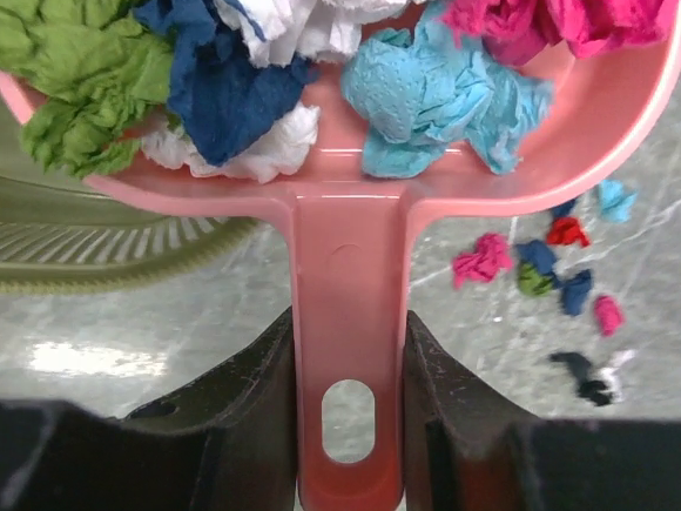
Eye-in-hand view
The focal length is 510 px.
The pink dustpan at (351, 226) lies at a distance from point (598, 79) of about 7 cm.
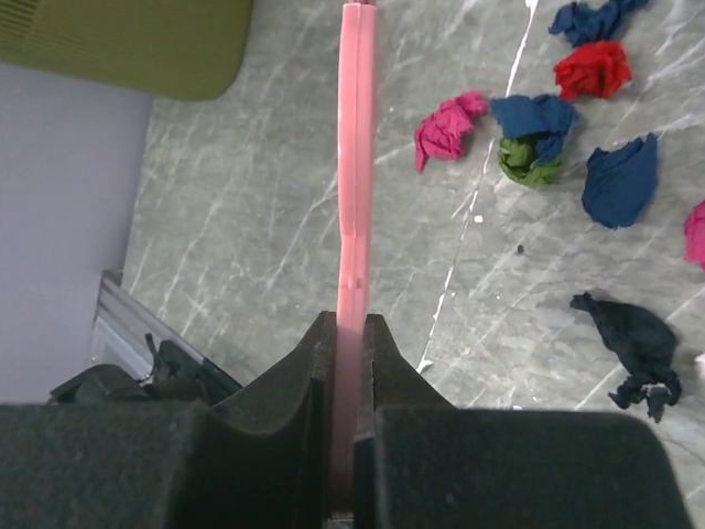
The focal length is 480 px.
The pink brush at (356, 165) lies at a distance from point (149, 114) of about 66 cm.
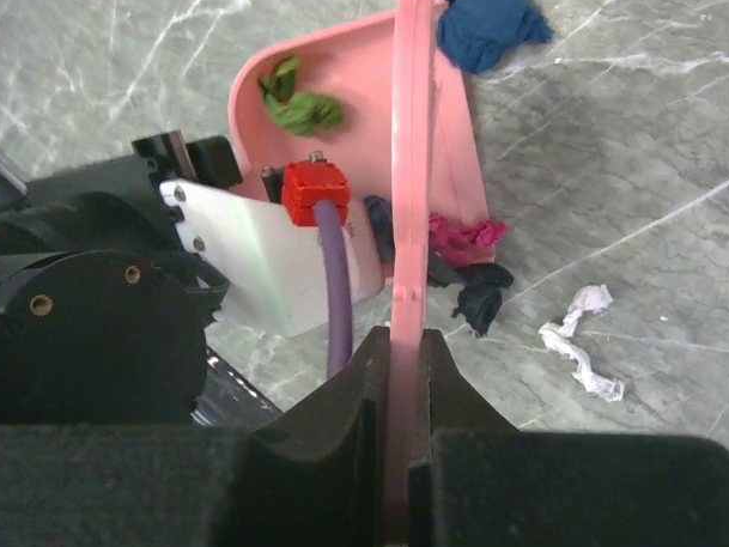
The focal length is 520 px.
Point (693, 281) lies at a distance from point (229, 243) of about 23 cm.
